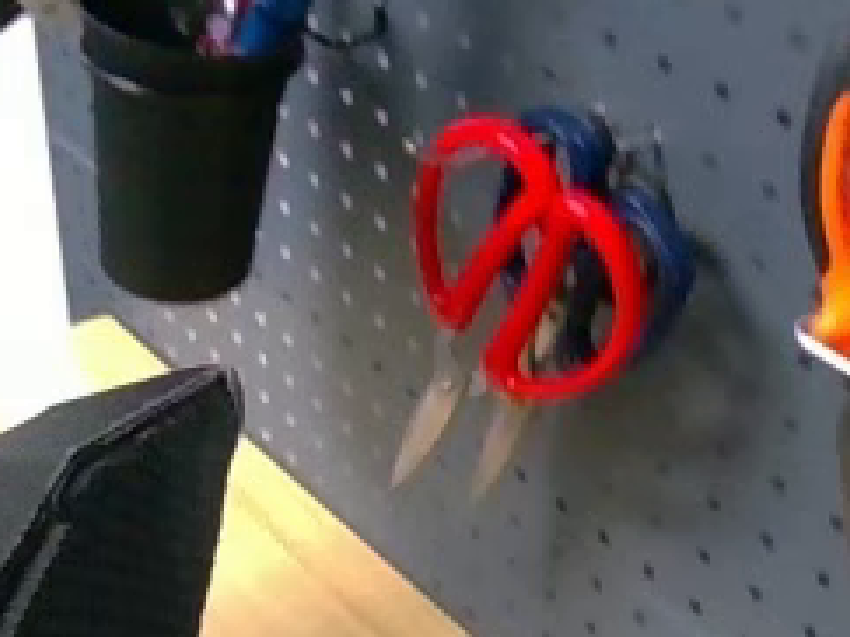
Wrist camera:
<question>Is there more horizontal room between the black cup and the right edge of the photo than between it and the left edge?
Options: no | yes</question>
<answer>yes</answer>
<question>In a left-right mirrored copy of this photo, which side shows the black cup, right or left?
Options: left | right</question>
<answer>right</answer>
